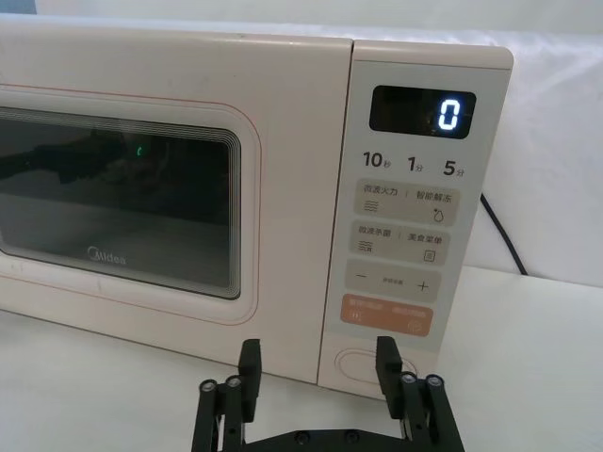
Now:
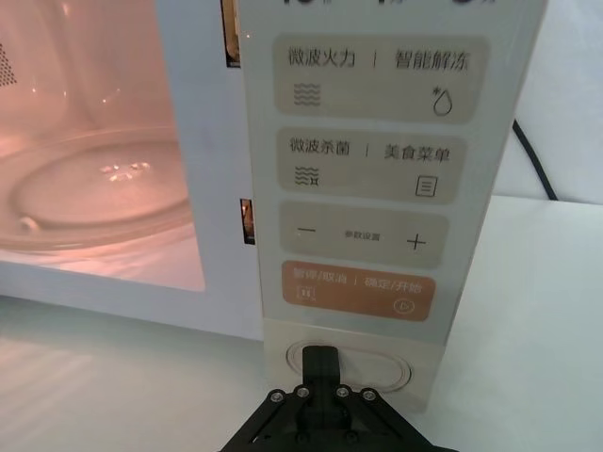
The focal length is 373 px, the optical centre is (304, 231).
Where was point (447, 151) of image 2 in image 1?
[440, 238]
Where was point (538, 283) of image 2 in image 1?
[508, 335]
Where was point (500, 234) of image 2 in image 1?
[482, 297]
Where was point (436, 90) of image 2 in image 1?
[435, 210]
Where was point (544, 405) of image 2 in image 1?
[507, 413]
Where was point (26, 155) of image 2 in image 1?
hidden
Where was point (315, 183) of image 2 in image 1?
[369, 250]
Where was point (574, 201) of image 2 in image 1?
[540, 277]
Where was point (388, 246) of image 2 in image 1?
[407, 288]
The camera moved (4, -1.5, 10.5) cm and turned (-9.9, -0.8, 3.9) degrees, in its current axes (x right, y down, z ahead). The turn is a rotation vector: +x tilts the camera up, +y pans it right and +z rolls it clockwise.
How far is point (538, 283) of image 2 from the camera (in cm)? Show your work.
Same point in image 1: (508, 335)
Lens distortion: small
Corrected for the turn = (508, 335) rotated by (9.9, 0.8, -3.9) degrees = (513, 255)
Shift in y = 255 - 283 = -28 px
Pixels from centre = 255 - 231 = 24 px
Depth = (focal length * move down - pixels from centre * move ahead) / shift = (373 * (-1.5) - 24 * 10.5) / (-28) = (-559.5 - 252) / (-28) = -811.5 / (-28) = 29.0 cm
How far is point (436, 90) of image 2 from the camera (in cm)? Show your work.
Same point in image 1: (435, 210)
Lens distortion: small
Corrected for the turn = (435, 210) rotated by (9.9, 0.8, -3.9) degrees = (441, 134)
Shift in y = 134 - 90 = 44 px
Pixels from centre = 134 - 231 = -97 px
Depth = (focal length * move down - pixels from centre * move ahead) / shift = (373 * (-1.5) - (-97) * 10.5) / 44 = (-559.5 - (-1018.5)) / 44 = 459 / 44 = 10.4 cm
